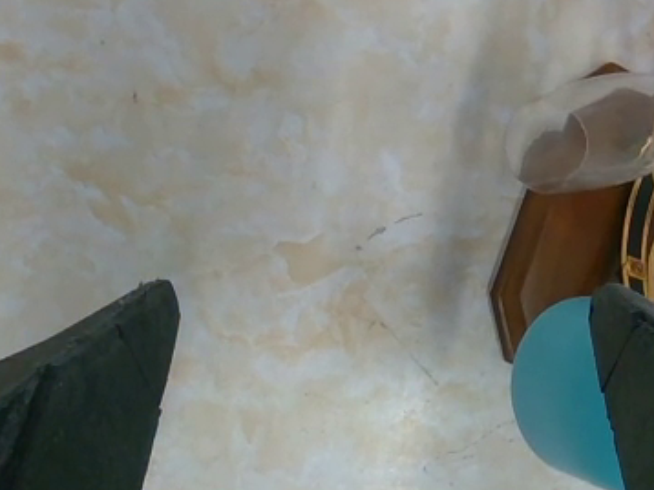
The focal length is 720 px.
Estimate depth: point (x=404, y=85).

44.2 cm.

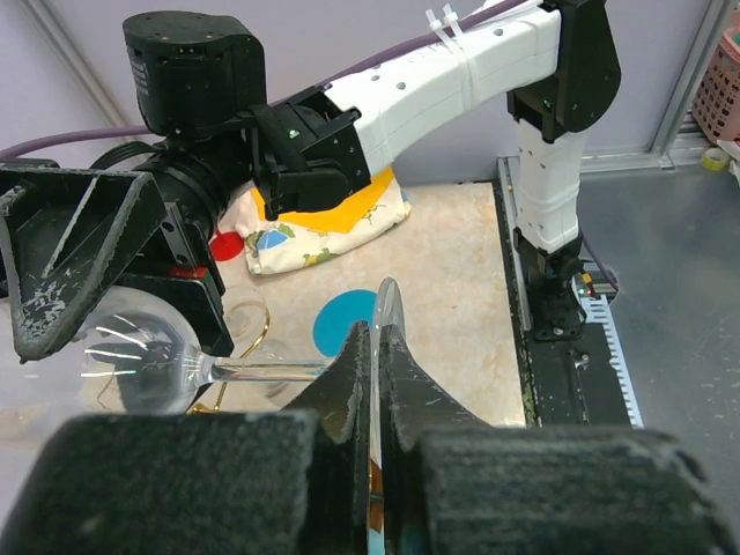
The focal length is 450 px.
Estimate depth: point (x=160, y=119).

25.1 cm.

